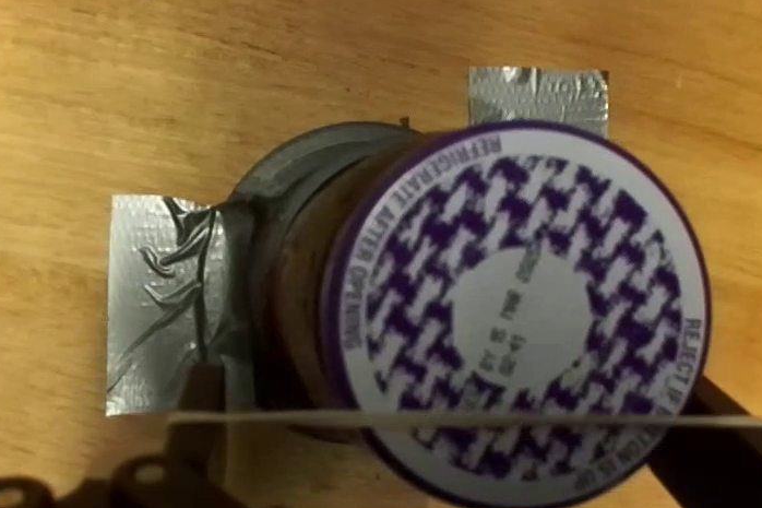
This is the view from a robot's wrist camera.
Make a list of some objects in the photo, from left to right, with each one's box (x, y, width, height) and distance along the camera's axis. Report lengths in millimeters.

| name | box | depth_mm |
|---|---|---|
| silver duct tape piece | [106, 196, 148, 219] | 256 |
| dark gray round holder | [227, 121, 191, 288] | 250 |
| silver duct tape piece | [468, 67, 141, 71] | 268 |

